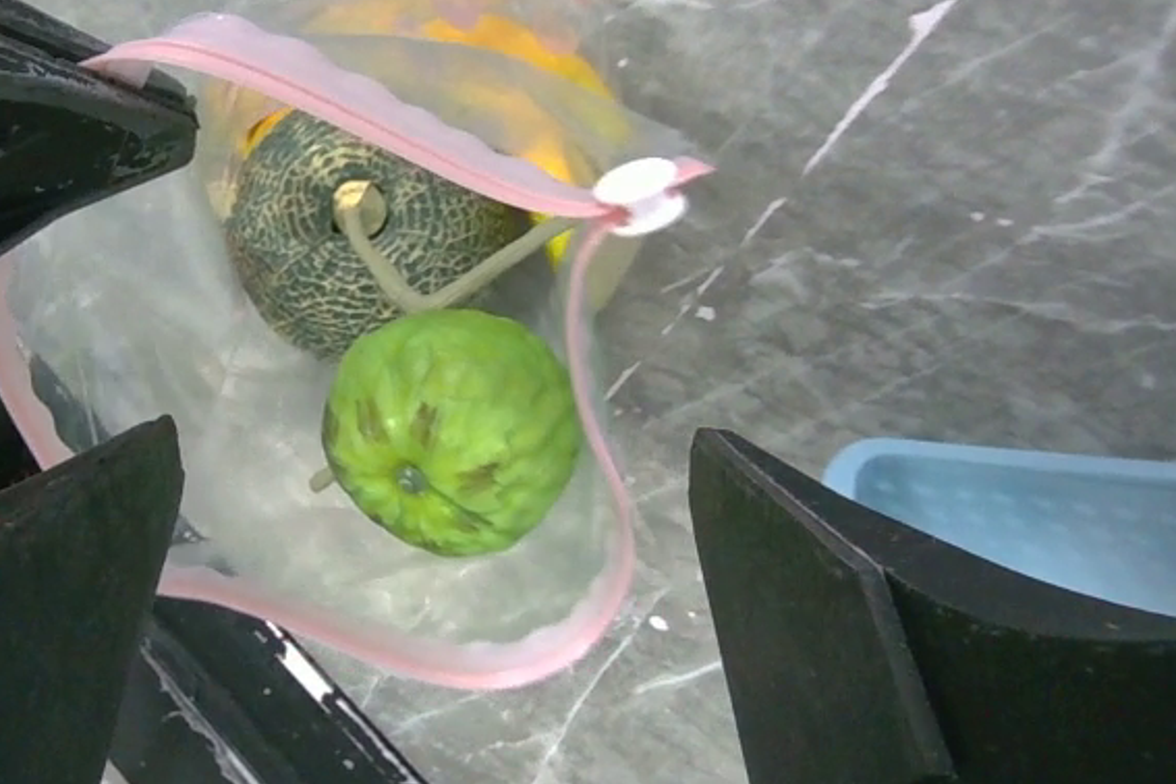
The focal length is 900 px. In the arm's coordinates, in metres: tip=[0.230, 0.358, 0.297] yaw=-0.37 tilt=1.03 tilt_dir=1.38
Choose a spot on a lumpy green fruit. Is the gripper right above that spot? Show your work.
Lumpy green fruit: pixel (451, 430)
Spot straight below the gripper: (551, 446)
Offset right in the image: about -0.023 m
Offset up in the image: about 0.004 m
Image right, in the arm's axes = (cos(yaw), sin(yaw)) = (cos(-0.37), sin(-0.37)) = (0.932, -0.362)
Image up, in the arm's axes = (-sin(yaw), cos(yaw)) = (0.362, 0.932)
Move = offset right * image right + offset up * image up = -0.023 * (0.932, -0.362) + 0.004 * (0.362, 0.932) = (-0.020, 0.012) m
Target = tip + move = (0.230, 0.358) + (-0.020, 0.012) = (0.210, 0.370) m
Length of the move = sqrt((-0.020)^2 + 0.012^2) = 0.023 m
Lined up (within 0.02 m)? 0.023 >= 0.02, so no
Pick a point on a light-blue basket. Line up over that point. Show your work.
Light-blue basket: pixel (1141, 534)
Spot straight below the gripper: (551, 446)
Offset right in the image: about 0.202 m
Offset up in the image: about -0.035 m
Image right, in the arm's axes = (cos(yaw), sin(yaw)) = (cos(-0.37), sin(-0.37)) = (0.932, -0.362)
Image up, in the arm's axes = (-sin(yaw), cos(yaw)) = (0.362, 0.932)
Move = offset right * image right + offset up * image up = 0.202 * (0.932, -0.362) + (-0.035) * (0.362, 0.932) = (0.176, -0.106) m
Target = tip + move = (0.230, 0.358) + (0.176, -0.106) = (0.406, 0.252) m
Length of the move = sqrt(0.176^2 + (-0.106)^2) = 0.205 m
Lined up before the move (within 0.02 m)? 0.205 >= 0.02, so no
